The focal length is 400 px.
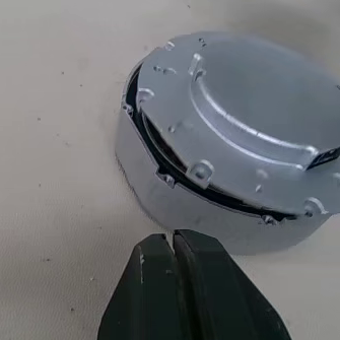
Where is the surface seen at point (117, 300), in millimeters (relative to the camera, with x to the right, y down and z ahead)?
(-10, 25, 73)

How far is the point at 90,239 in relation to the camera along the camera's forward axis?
0.13m

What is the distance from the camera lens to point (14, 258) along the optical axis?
0.409ft

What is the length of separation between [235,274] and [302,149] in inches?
2.40

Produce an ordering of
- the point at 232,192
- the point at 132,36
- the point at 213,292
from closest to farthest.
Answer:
1. the point at 213,292
2. the point at 232,192
3. the point at 132,36

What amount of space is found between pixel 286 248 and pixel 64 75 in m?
0.12

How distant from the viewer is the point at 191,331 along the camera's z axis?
6.4 centimetres

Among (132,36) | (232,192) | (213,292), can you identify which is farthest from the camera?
(132,36)

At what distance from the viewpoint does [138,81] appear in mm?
136

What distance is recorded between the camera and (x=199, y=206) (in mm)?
123

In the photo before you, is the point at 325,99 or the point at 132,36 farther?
the point at 132,36

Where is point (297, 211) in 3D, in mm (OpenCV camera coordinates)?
(36, 12, 119)

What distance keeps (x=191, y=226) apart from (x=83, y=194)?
0.04 metres

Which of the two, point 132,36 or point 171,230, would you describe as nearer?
point 171,230

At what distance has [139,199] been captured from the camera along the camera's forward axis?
0.14 meters

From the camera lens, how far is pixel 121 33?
20.7 centimetres

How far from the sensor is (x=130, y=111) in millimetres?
133

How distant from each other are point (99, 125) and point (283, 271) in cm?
9.1

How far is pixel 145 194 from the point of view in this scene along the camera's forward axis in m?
0.13

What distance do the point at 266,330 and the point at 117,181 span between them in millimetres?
96

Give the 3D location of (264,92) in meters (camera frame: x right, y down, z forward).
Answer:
(0.030, -0.025, 0.136)

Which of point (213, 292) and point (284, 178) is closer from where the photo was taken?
point (213, 292)

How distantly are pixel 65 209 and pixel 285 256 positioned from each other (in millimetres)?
81
